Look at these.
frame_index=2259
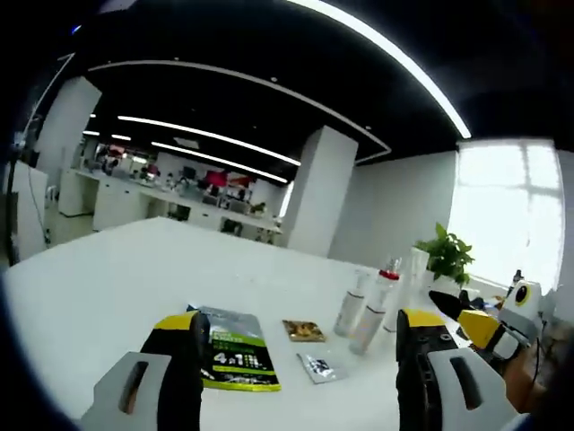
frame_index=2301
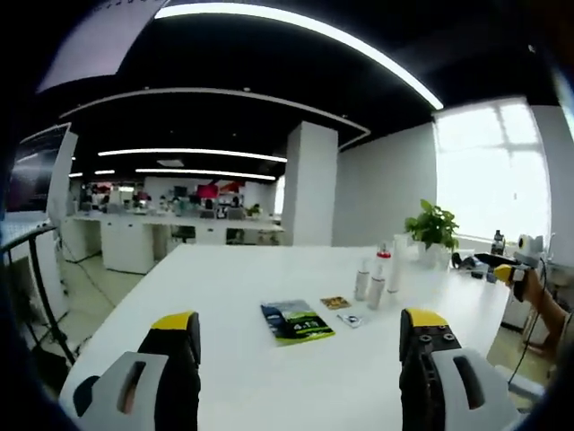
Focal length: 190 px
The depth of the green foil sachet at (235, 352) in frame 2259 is 187 millimeters.
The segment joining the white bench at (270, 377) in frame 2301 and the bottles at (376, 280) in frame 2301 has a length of 322 millimeters.
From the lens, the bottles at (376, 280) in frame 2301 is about 413 millimeters away.
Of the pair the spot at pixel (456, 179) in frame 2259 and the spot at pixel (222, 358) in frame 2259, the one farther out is the spot at pixel (456, 179) in frame 2259.
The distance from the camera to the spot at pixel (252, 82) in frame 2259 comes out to 2119 millimeters.
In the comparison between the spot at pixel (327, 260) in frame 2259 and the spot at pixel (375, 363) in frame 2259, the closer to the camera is the spot at pixel (375, 363) in frame 2259.
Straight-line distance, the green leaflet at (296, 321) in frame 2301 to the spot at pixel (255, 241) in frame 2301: 3725 millimeters.
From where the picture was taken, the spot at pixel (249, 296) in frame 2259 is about 363 millimeters away.
